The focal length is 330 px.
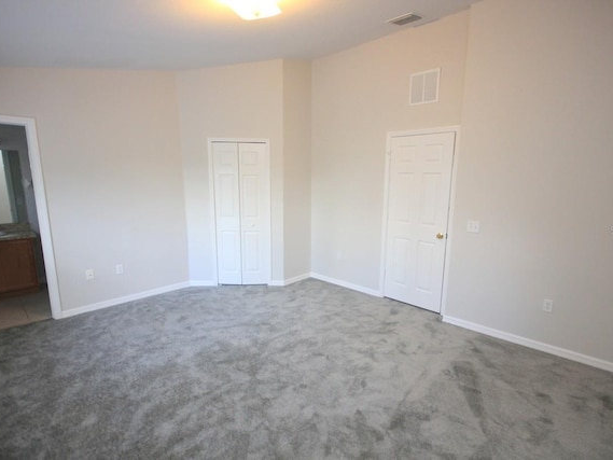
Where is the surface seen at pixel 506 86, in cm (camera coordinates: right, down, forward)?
(178, -127, 282)

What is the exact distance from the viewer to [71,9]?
2.34 metres

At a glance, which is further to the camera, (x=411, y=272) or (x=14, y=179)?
(x=14, y=179)

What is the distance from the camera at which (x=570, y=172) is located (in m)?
2.58

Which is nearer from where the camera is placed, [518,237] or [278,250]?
[518,237]

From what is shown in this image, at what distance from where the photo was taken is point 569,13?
246cm

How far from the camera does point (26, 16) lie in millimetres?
2375

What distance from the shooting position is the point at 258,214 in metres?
4.59

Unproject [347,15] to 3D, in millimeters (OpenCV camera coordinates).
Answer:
(374, -1935, 2935)

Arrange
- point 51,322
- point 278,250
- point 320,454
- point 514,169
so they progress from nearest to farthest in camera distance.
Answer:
point 320,454, point 514,169, point 51,322, point 278,250

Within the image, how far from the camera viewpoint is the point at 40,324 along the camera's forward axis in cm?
360

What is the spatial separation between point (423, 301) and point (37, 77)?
4761mm

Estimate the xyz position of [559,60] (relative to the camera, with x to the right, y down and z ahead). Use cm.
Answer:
(204, -136, 254)

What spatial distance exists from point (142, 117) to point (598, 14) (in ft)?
14.9

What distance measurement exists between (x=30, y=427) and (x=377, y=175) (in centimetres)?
379

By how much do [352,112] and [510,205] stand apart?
222cm

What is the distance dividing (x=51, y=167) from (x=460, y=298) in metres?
4.53

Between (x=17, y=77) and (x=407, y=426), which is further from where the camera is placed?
(x=17, y=77)

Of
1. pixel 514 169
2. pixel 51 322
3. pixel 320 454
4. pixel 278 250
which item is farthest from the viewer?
pixel 278 250

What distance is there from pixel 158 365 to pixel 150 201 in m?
2.24

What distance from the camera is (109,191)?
3948mm

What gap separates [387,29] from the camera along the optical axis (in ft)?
11.2

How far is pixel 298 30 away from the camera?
321 cm
